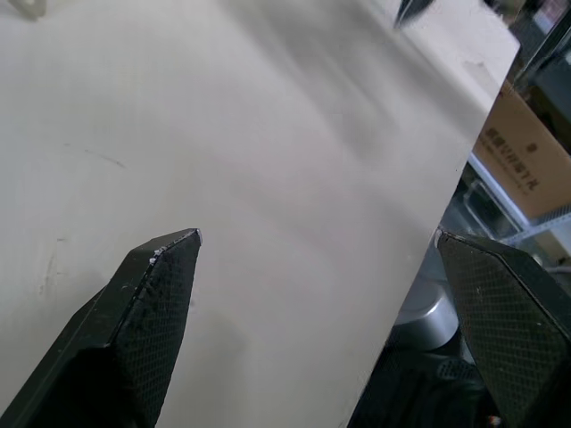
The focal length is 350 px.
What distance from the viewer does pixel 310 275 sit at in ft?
0.519

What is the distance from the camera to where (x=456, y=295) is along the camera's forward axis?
8.7 centimetres

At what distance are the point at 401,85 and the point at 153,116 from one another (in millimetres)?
221

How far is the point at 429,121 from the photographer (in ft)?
0.964

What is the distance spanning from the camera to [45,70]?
0.449ft

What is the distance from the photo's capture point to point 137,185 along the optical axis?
13.5 cm

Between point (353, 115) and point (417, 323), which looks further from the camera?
point (417, 323)

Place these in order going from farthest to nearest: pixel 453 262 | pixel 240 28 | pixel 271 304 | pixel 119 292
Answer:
pixel 240 28 → pixel 271 304 → pixel 453 262 → pixel 119 292

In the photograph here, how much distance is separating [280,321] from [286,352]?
0.039ft

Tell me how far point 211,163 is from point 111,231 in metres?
0.052

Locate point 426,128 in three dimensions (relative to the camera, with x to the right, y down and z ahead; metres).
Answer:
(0.115, -0.067, 0.285)

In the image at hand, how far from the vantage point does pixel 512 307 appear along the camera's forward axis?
66 millimetres

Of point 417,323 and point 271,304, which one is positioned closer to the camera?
point 271,304

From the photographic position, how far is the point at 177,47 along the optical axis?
0.588 ft

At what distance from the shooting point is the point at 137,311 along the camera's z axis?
0.205 ft

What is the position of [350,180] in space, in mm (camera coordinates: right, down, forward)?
(37, -18, 204)

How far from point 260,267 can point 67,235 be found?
71 millimetres

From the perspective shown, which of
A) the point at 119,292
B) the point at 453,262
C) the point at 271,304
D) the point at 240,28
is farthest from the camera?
the point at 240,28

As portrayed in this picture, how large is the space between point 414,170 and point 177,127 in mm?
165

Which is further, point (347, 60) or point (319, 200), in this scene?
point (347, 60)

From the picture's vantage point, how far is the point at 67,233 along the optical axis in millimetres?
115

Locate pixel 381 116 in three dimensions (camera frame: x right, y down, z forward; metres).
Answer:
(0.070, -0.069, 0.255)

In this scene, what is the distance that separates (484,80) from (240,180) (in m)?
0.403
